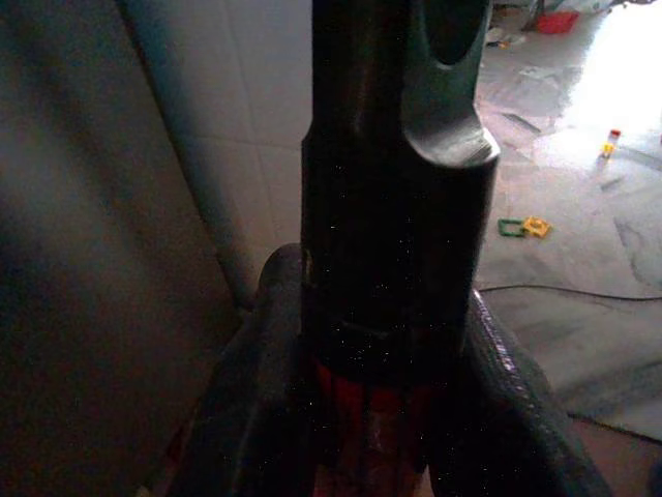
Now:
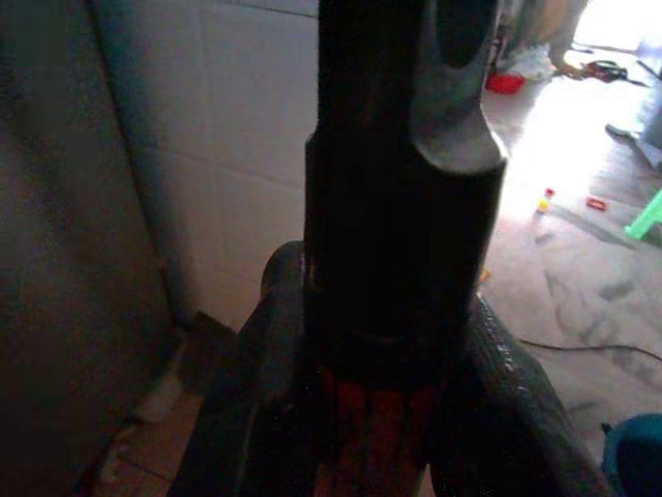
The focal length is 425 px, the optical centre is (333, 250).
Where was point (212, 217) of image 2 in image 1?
[258, 198]
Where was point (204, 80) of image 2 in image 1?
[233, 60]
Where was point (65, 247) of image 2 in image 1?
[126, 240]
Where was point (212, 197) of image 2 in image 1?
[255, 177]
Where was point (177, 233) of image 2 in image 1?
[227, 217]
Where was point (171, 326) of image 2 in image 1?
[232, 307]
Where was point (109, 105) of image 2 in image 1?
[147, 98]
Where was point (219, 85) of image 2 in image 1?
[248, 63]
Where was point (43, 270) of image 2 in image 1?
[109, 262]
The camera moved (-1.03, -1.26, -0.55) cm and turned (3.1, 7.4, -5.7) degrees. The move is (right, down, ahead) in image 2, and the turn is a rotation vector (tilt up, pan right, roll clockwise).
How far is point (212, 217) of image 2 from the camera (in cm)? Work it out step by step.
Match in image 1: (258, 198)
Lens distortion: small
Without the rotation = (258, 198) rotated by (-3.1, -7.4, 5.7) degrees = (205, 210)
Shift in x = 205 - 212 = -7 px, too small to triangulate
Estimated depth ~ 75.2 cm
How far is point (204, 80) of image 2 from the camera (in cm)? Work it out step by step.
Match in image 1: (233, 60)
Lens distortion: small
Without the rotation = (233, 60) rotated by (-3.1, -7.4, 5.7) degrees = (195, 69)
Shift in y = 69 - 80 = -11 px
Pixels from centre = 69 - 250 = -181 px
Depth = (focal length * move down - pixels from centre * move ahead) / shift = (425 * (-1.26) - (-181) * (-0.55)) / (-11) = (-535.5 - 99.55) / (-11) = -635.05 / (-11) = 57.7 cm
